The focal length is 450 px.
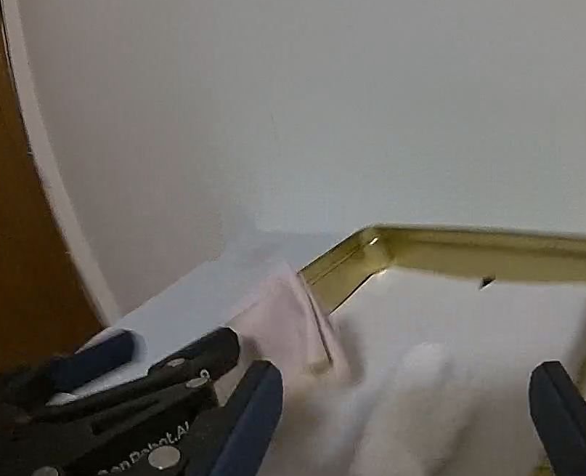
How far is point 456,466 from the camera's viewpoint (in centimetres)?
15.9

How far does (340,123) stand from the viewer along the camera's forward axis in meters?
0.404

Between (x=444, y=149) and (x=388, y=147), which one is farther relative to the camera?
(x=388, y=147)

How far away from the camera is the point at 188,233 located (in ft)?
2.443

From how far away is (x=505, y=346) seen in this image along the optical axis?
0.699 feet

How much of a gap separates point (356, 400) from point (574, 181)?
214mm

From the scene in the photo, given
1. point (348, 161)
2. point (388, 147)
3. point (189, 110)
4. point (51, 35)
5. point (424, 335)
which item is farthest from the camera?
point (51, 35)

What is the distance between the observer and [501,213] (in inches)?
12.92

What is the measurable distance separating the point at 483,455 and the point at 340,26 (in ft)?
1.105

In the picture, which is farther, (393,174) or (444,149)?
(393,174)

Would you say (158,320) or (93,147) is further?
(93,147)

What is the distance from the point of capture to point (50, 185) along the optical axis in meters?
1.253

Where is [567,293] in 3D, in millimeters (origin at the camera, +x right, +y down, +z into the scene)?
(158, 32, 223)

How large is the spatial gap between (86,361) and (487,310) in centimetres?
22.3

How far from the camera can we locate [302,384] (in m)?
0.225

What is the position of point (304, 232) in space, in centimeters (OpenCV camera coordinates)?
(1.3, -0.7, 51.9)

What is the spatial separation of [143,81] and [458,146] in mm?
502

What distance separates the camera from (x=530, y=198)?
0.302m

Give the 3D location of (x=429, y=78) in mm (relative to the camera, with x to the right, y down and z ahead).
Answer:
(101, -125, 319)

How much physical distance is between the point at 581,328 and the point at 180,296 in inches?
15.01

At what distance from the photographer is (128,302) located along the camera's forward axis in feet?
4.241

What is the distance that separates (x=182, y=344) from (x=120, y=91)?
0.522 meters

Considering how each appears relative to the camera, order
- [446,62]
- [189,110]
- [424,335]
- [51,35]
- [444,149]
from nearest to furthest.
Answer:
[424,335], [446,62], [444,149], [189,110], [51,35]
